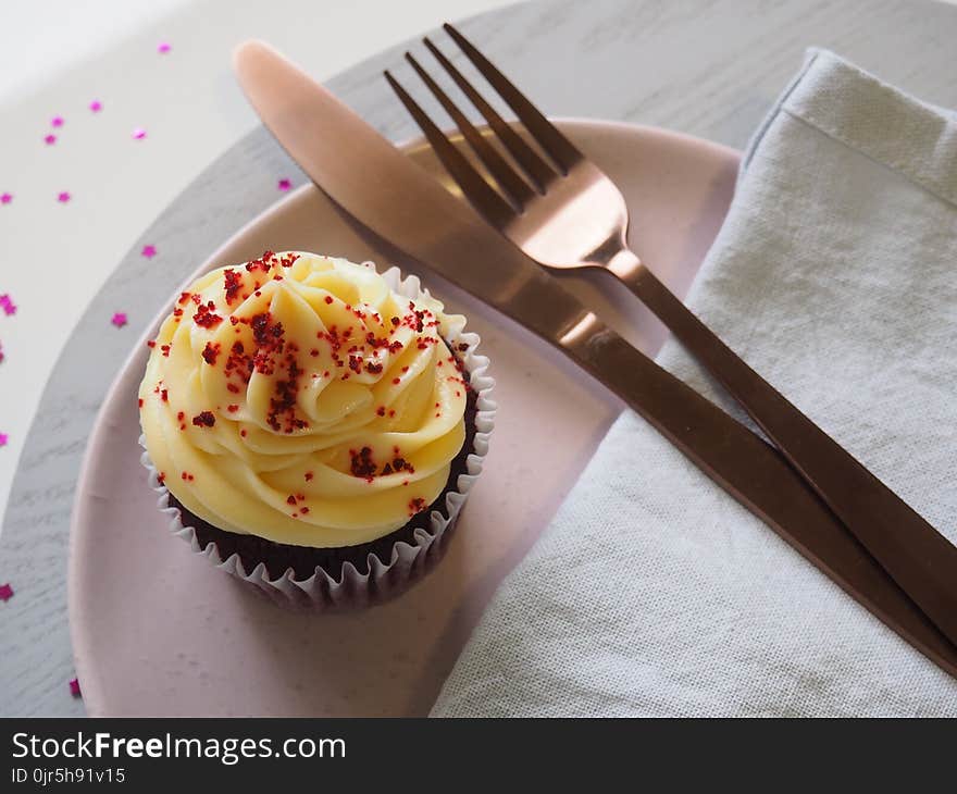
the cupcake grip opening (centimeters): 7.0
deeper object, the chocolate cake base vs the fork tine at (x=457, y=163): fork tine
Distance (the pleated cupcake wrapper at (x=404, y=550), the pink ceramic plate at (x=417, y=633)) (centimeters): 2.2
the chocolate cake base at (x=326, y=557) to the fork tine at (x=457, y=163) dist (centimeters): 10.5
the fork tine at (x=457, y=163) length estimate (centimeters): 4.6
range to the pink ceramic plate at (x=417, y=633) (centimeters): 31.5
